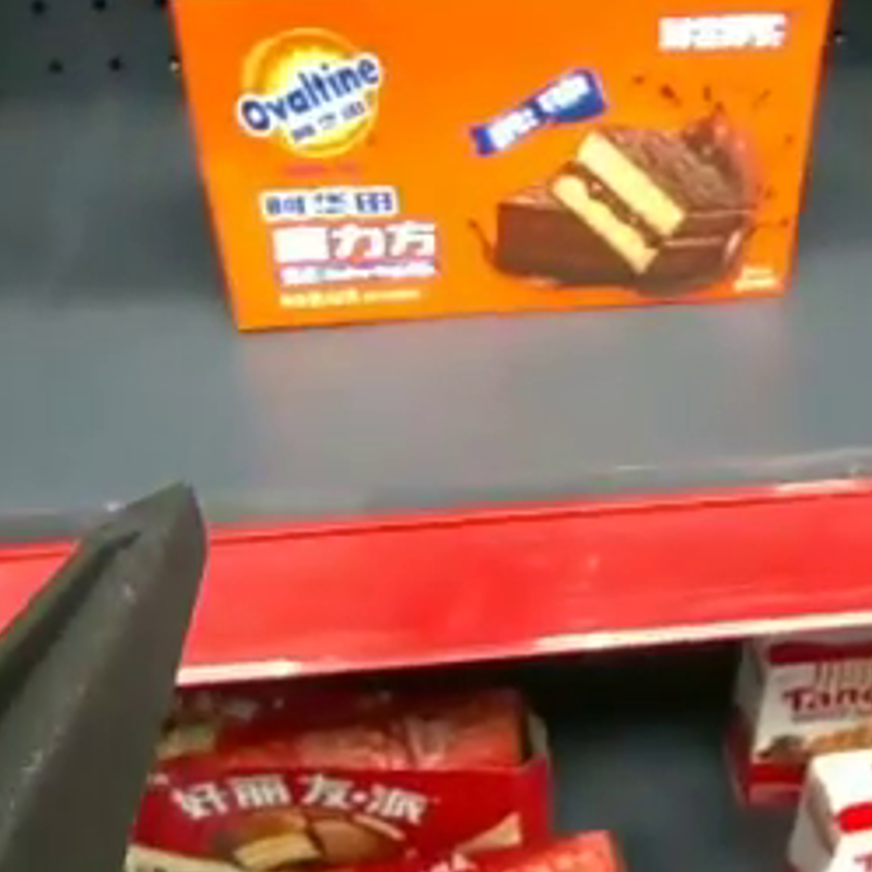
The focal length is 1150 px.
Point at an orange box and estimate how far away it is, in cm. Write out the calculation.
Location: (509, 110)
Edges: (194, 131), (810, 131)
Span in pixels = 810 - 194 = 616 px
Real span ≈ 17.8 cm
Depth = focal length × real span / span in pixels = 1150 × 17.8 / 616 = 33.2 cm
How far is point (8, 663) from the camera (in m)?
0.091
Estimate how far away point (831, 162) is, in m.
0.465
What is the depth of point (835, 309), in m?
0.372
